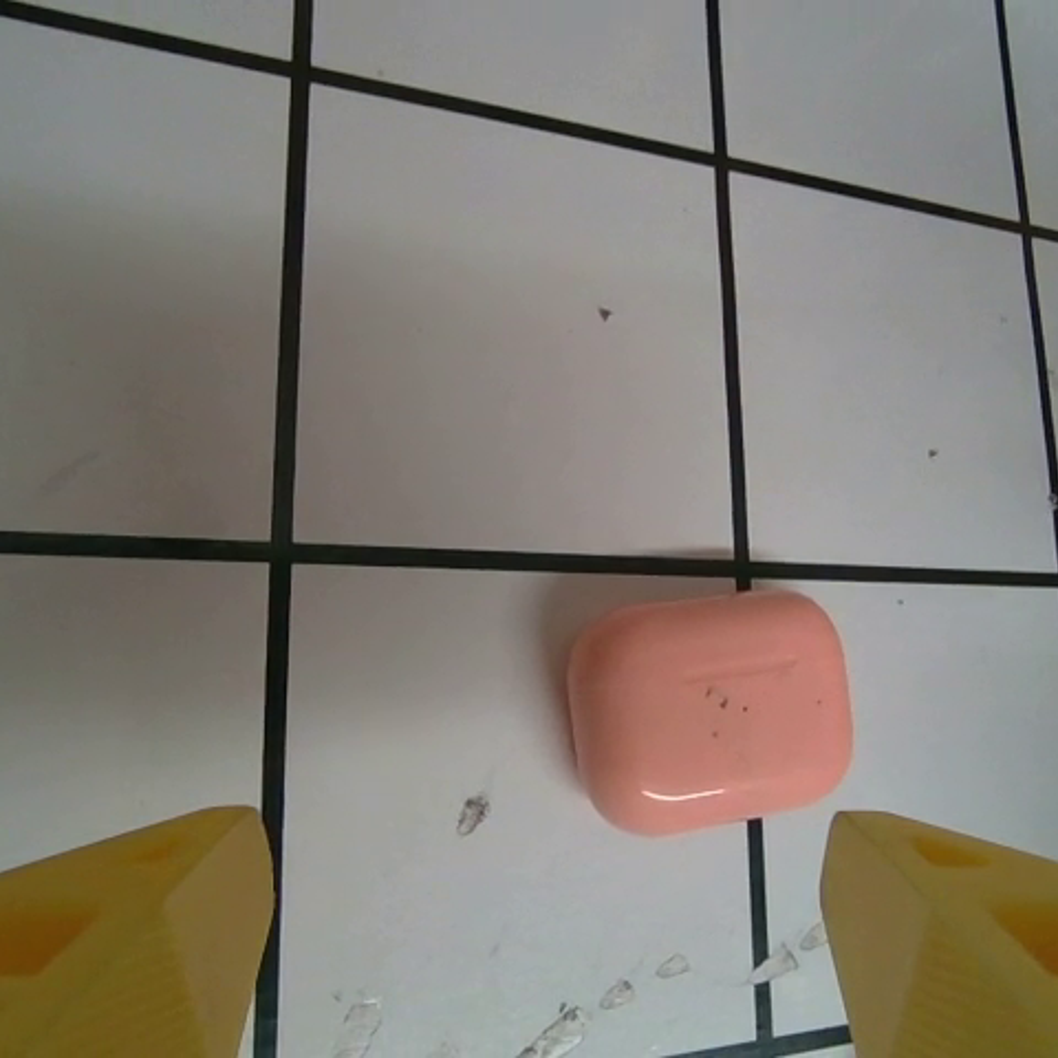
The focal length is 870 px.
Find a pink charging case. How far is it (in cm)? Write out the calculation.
Position in the image: (710, 704)
Edge pixels: (697, 601), (724, 819)
Size in the image = √((724 - 697)² + (819 - 601)²) = 220 px
Real size ≈ 4.2 cm
Distance from the camera = focal length × real size / size in the image = 870 × 4.2 / 220 = 16.6 cm
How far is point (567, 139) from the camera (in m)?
0.198
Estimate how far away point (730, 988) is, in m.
0.180
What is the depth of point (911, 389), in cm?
22.1
